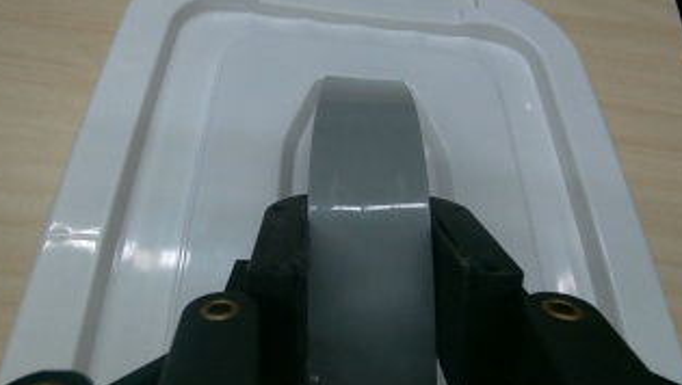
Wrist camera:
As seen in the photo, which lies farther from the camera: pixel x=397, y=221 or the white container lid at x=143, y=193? white container lid at x=143, y=193
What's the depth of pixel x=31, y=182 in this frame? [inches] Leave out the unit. 6.2
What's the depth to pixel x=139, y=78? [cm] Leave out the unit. 17.7
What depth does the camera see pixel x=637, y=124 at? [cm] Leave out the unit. 18.3
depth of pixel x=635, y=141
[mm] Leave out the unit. 180
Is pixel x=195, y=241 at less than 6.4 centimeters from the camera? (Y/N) N
